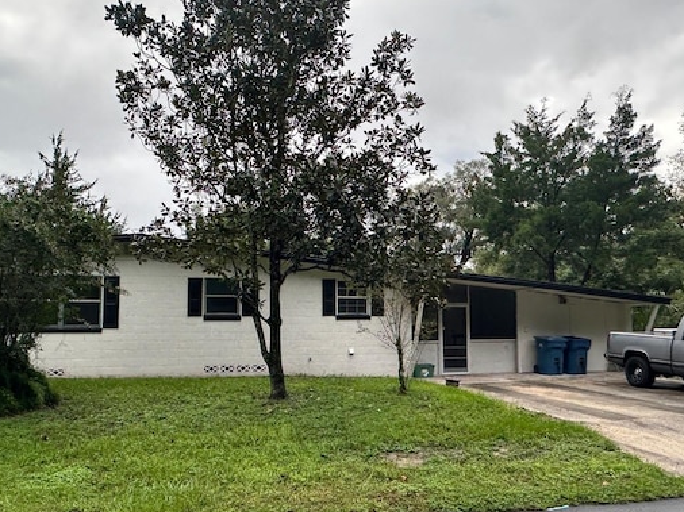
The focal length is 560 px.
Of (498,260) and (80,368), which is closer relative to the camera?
(80,368)

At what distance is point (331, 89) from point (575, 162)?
17495 mm

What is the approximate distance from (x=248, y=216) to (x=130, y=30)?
3577 millimetres

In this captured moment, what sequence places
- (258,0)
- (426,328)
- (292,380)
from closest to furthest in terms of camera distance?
(258,0) < (292,380) < (426,328)

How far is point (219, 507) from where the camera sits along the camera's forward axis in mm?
4216

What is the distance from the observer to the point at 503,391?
456 inches

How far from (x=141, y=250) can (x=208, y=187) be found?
68.5 inches

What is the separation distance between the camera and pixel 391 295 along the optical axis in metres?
12.8

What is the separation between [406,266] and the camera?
28.2ft

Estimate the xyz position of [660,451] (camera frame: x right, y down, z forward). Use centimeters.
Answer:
(363, 224, 644)

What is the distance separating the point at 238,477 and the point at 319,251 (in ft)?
14.4

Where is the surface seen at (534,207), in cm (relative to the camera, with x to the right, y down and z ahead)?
(786, -198, 2324)

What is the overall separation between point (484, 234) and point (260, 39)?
58.5 ft

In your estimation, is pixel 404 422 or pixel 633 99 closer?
pixel 404 422

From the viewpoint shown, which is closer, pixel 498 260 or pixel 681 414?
pixel 681 414

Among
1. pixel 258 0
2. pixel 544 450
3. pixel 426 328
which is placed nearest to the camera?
pixel 544 450

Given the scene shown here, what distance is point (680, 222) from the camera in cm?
2396

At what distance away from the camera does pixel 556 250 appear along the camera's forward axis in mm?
22829

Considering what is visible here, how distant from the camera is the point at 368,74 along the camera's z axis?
349 inches

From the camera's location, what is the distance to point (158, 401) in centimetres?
870

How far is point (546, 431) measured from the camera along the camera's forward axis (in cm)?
706

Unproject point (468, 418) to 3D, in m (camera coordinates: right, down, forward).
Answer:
(1.74, 2.24, 7.69)

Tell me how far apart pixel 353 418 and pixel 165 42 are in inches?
250
